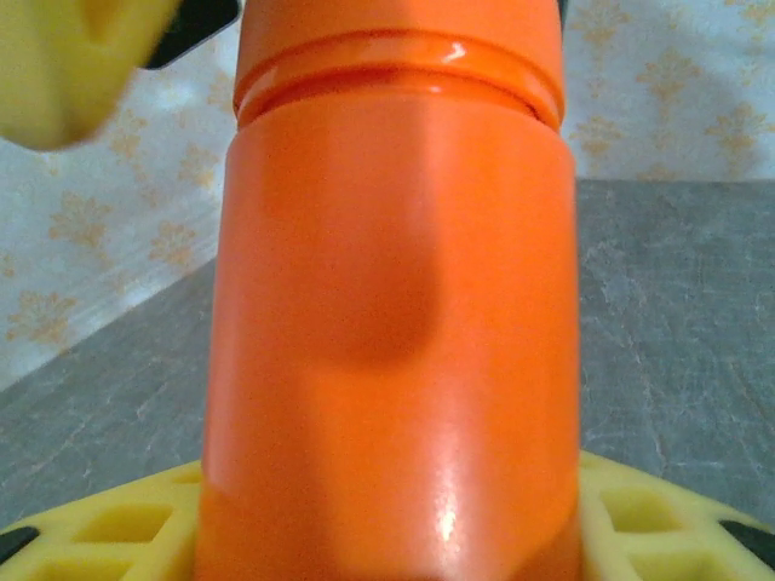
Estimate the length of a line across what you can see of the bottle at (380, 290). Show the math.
True size ≈ 4.7 cm
Endpoints: (214, 290), (577, 290)
Apparent size = 577 - 214 = 363 px
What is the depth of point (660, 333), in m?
0.308
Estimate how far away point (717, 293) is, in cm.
33.1
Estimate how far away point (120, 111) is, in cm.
45.8
